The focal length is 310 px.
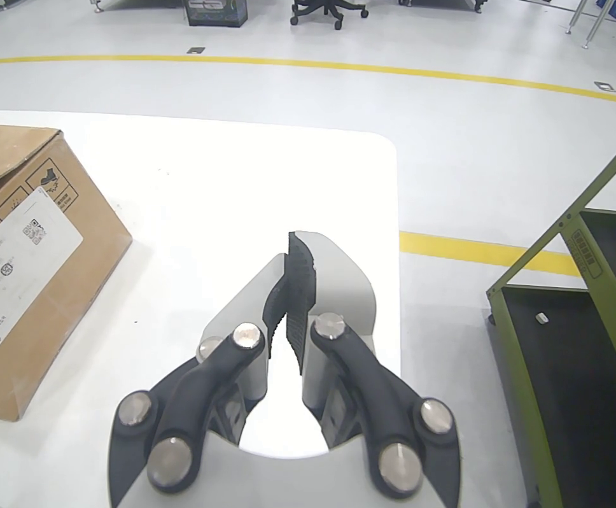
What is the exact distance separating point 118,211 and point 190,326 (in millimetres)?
228

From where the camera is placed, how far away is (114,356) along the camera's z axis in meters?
0.313

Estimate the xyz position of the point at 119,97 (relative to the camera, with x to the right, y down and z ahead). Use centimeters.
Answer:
(-119.1, -98.4, 182.0)

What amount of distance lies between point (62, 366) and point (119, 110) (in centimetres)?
193.4

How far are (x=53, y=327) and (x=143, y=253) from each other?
13.2cm

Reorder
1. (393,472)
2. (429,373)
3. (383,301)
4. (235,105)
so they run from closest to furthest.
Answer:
(393,472)
(383,301)
(429,373)
(235,105)

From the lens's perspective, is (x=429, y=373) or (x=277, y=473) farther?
(x=429, y=373)

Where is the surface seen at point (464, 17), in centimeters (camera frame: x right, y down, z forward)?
(141.9, -215.5, 271.2)

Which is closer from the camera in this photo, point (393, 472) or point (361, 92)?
point (393, 472)

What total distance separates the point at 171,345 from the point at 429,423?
12.29 inches

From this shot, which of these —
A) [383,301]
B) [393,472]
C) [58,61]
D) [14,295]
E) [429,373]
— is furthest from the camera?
[58,61]

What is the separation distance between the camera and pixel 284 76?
1.983 m

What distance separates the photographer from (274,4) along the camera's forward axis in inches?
110.41

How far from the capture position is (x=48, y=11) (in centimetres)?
289.0

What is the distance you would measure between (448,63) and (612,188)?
133.1 centimetres

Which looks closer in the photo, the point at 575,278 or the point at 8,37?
the point at 575,278

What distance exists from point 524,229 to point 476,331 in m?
0.559

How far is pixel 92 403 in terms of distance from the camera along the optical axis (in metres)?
0.283

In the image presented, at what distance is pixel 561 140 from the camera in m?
1.649

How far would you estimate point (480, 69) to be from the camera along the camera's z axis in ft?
6.889

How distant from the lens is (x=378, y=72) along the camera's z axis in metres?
2.028

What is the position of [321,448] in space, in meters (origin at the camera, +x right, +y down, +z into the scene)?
(0.010, 0.173, 0.267)

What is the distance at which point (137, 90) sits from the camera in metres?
1.867
